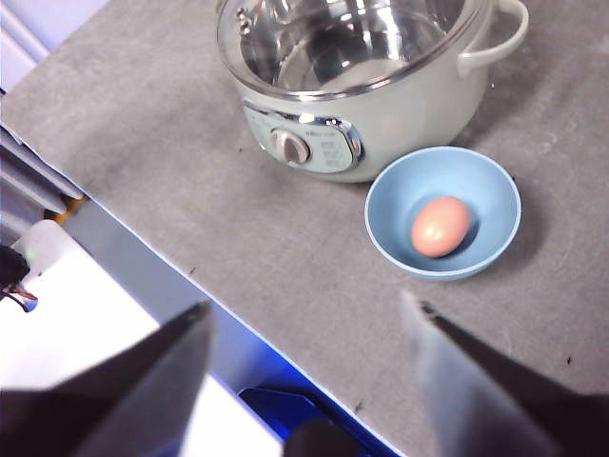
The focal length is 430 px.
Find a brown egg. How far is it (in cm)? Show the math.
Pixel: (440, 226)
Edge pixels: (417, 250), (464, 202)
Apparent span = sqrt((464 - 417)^2 + (250 - 202)^2) = 67 px
True span ≈ 5.7 cm
Depth = focal length * true span / apparent span = 430 * 5.7 / 67 = 36.6 cm
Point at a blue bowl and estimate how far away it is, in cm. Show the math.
Pixel: (485, 182)
Edge pixels: (364, 213), (520, 213)
Apparent span = 520 - 364 = 156 px
True span ≈ 12.0 cm
Depth = focal length * true span / apparent span = 430 * 12.0 / 156 = 33.1 cm
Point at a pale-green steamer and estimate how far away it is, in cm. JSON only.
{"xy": [409, 125], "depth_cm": 36.1}
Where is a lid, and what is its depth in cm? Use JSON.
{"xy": [343, 39], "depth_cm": 49.8}
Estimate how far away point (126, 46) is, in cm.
69.2
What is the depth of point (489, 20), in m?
0.34
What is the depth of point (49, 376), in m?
0.45
